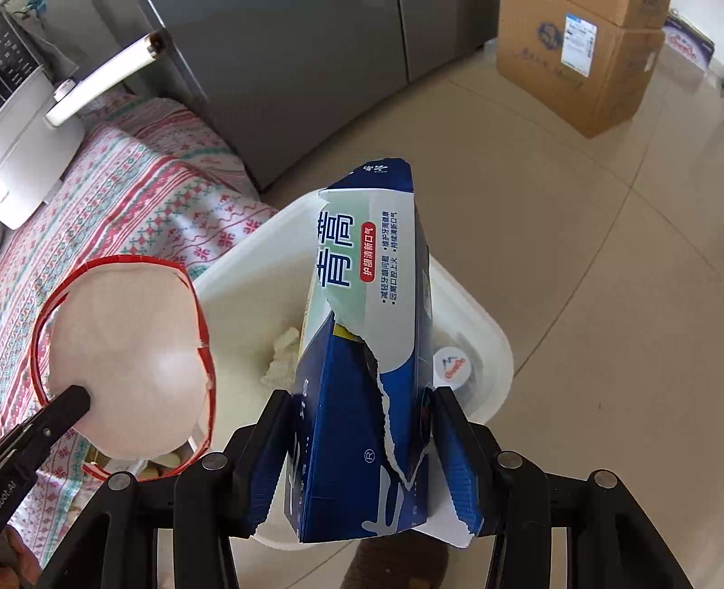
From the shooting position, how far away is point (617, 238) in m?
0.491

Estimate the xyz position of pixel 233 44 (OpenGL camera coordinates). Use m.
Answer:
(-0.179, 0.358, -0.334)

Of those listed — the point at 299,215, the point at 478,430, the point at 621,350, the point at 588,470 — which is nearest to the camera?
the point at 478,430

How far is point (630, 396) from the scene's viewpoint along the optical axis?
0.398m

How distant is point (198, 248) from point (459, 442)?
0.931 feet

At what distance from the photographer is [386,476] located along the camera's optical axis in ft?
0.247

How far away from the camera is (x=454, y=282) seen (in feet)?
0.741

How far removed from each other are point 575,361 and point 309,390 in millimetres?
488

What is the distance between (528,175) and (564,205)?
0.091 m

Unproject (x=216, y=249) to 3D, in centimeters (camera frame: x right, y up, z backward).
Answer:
(-13.5, 5.2, -28.8)

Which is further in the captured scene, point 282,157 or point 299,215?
point 282,157

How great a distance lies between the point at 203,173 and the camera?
0.888ft

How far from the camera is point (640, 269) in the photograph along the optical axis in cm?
46.3

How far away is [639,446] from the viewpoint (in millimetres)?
366

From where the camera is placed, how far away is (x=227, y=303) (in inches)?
11.61

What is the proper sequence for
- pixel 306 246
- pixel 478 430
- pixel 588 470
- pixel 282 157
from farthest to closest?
1. pixel 282 157
2. pixel 588 470
3. pixel 306 246
4. pixel 478 430

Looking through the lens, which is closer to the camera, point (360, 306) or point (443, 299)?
point (360, 306)

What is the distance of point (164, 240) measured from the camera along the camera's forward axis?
0.252 meters

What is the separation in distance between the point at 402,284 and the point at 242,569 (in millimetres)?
559

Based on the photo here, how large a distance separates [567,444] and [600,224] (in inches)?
15.66

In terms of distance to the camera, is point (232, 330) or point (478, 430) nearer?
point (478, 430)

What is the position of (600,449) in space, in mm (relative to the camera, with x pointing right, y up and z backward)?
(356, -215, -381)

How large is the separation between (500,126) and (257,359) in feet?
2.163
